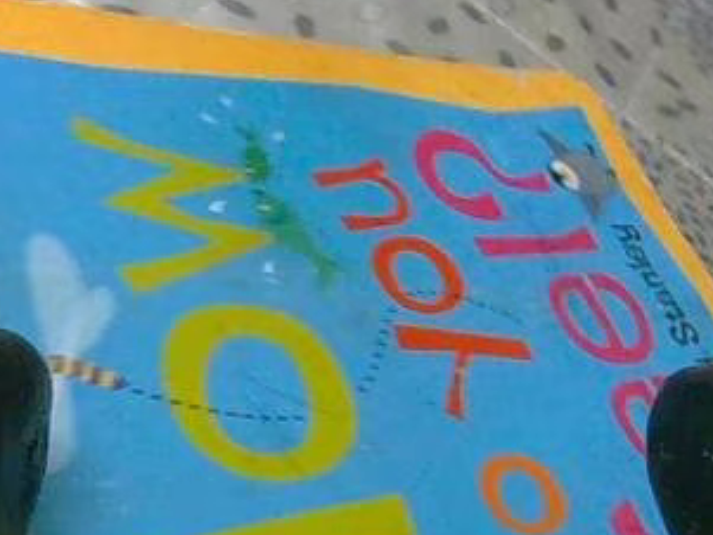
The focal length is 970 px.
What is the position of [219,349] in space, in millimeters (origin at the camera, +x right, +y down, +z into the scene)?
(-20, 12, 141)

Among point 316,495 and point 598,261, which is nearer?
point 316,495

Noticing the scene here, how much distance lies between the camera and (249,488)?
12.9cm

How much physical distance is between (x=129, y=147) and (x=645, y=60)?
0.643ft

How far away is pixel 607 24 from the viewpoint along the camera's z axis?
1.000 feet

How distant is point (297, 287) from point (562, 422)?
0.176 feet

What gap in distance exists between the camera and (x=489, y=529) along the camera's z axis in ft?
0.481

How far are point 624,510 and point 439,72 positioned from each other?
0.362 ft

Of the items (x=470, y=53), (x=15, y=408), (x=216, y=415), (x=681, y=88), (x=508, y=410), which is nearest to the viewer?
(x=15, y=408)

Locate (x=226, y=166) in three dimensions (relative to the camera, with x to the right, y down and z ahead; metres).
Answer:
(-0.023, -0.017, 0.167)

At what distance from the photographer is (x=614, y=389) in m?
0.185

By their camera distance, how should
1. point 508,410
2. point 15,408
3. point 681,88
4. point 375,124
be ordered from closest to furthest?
point 15,408 < point 508,410 < point 375,124 < point 681,88

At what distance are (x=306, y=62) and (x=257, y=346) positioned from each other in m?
0.078

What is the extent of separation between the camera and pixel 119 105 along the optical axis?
0.531ft

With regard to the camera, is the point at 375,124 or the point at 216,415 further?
the point at 375,124

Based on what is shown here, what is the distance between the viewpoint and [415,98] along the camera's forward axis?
215 millimetres

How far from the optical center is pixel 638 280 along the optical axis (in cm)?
21.4

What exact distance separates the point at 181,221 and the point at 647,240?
12.0 centimetres

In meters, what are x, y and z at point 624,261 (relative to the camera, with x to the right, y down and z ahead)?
(0.058, -0.001, 0.216)

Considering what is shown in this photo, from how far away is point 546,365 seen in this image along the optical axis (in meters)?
0.179

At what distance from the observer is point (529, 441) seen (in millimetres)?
164
